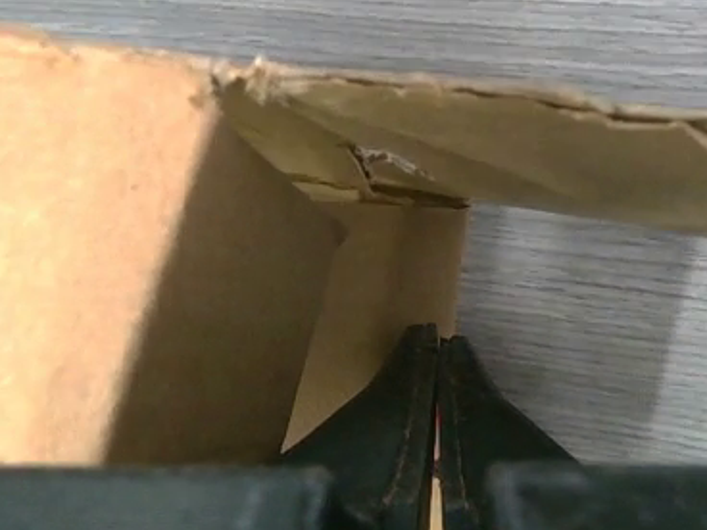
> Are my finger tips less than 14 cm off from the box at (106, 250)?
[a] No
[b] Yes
b
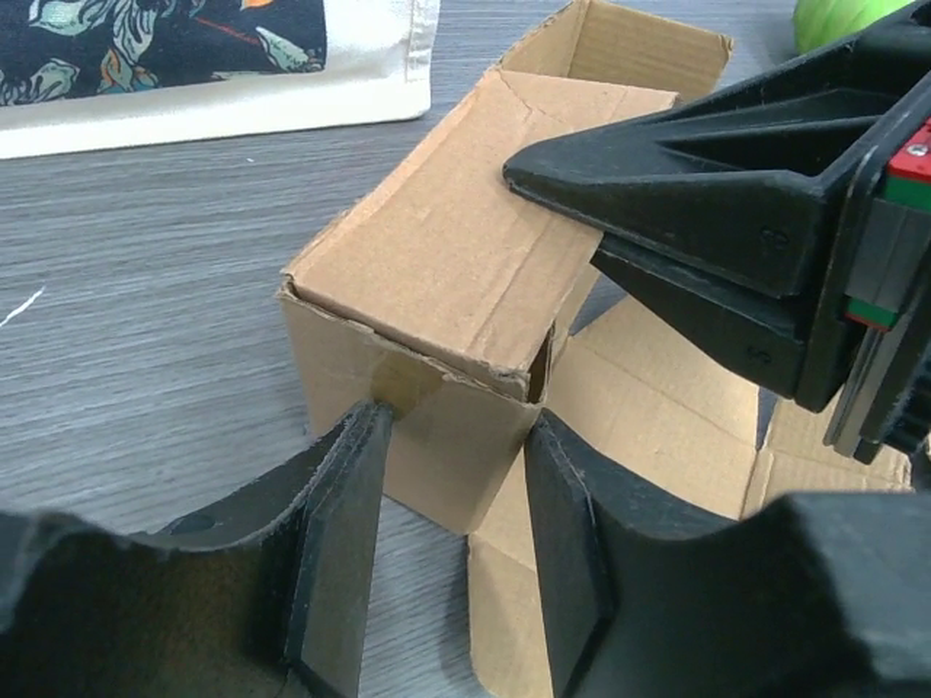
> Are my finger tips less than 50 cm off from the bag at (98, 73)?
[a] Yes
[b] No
a
